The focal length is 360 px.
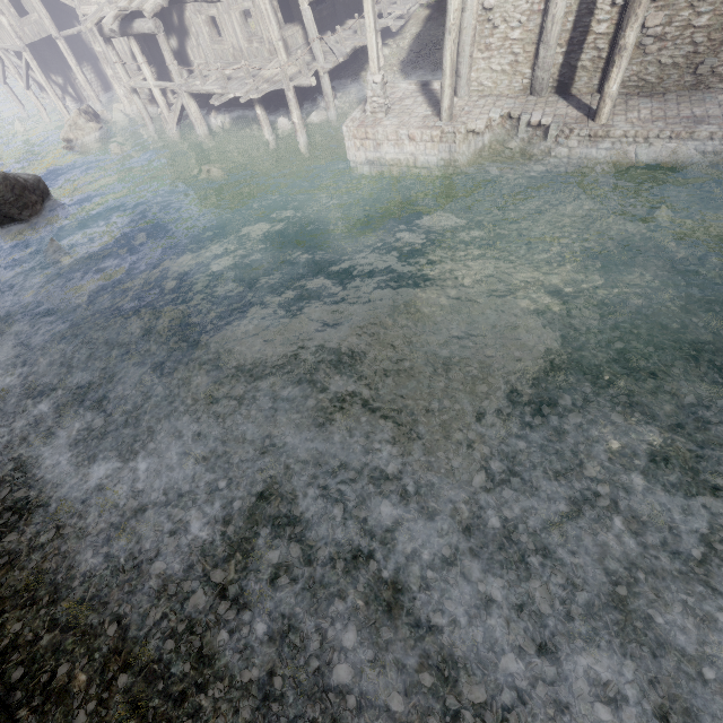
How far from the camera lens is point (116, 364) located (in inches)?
388

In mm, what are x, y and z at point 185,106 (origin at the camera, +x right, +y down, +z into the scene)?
(-8853, -12839, 18219)

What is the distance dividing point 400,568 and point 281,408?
13.3ft

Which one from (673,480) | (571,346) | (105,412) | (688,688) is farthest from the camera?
(105,412)

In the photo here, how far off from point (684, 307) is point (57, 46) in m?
39.0

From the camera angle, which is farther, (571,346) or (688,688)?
(571,346)

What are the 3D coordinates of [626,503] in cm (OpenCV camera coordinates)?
(423, 226, 577)

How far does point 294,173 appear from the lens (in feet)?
50.5

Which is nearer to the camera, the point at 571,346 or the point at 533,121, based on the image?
the point at 571,346

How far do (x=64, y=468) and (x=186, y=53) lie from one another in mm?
21547

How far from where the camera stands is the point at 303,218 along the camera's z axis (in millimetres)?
13148

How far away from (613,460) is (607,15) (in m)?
13.0

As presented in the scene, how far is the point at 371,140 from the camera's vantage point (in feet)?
43.5

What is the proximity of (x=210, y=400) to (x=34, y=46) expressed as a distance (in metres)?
35.3

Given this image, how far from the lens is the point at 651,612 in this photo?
484cm

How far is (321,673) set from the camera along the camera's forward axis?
4.78 meters

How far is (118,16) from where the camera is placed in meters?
16.1

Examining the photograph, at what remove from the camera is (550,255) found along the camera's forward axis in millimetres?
9633

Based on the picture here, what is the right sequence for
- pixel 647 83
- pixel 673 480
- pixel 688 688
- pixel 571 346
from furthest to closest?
pixel 647 83 > pixel 571 346 > pixel 673 480 > pixel 688 688

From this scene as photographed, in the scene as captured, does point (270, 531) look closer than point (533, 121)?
Yes

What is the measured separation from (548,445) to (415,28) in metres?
23.2

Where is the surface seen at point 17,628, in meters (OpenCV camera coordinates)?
(-5.22, 4.05, 5.48)

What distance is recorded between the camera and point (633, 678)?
4.45 meters
